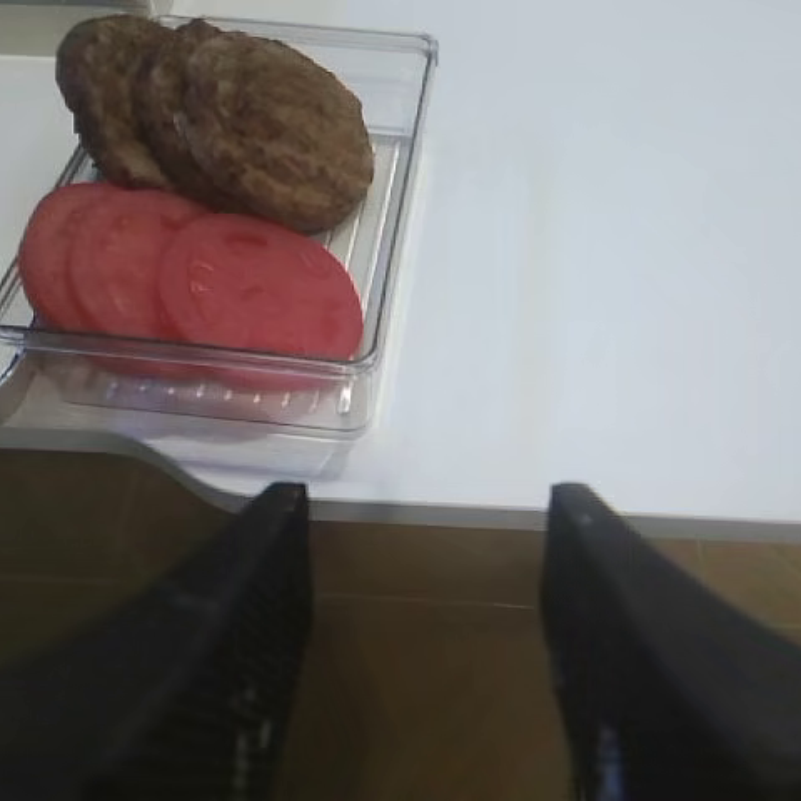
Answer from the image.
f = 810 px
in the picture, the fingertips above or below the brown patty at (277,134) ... Below
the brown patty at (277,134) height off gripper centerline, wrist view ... Up by 3.6 cm
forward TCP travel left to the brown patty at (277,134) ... 25.6 cm
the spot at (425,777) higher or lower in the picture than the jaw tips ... Lower
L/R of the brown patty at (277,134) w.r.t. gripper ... Left
